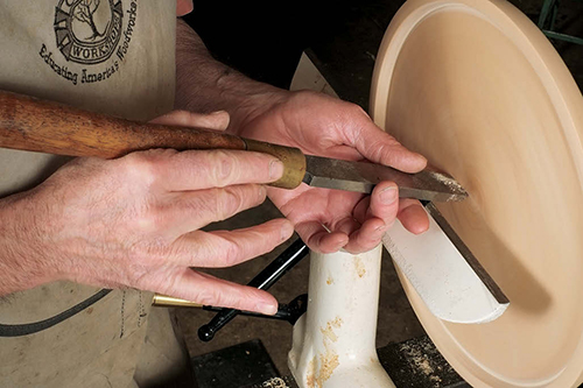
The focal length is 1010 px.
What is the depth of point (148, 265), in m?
0.553
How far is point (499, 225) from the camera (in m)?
0.605
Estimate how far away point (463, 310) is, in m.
0.609
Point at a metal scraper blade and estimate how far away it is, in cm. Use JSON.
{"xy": [378, 175], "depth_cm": 62.0}
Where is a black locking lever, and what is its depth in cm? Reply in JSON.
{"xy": [260, 284], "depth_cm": 81.9}
